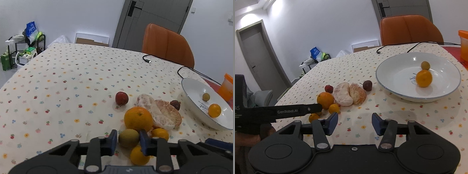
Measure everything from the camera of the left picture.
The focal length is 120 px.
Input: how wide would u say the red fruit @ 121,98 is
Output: roughly 2.4 cm
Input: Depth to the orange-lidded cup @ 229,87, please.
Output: roughly 41.4 cm
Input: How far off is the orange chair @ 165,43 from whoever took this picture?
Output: roughly 66.8 cm
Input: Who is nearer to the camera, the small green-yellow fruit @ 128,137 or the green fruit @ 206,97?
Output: the small green-yellow fruit
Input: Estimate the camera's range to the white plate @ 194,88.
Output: roughly 34.1 cm
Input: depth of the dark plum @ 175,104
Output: roughly 24.3 cm
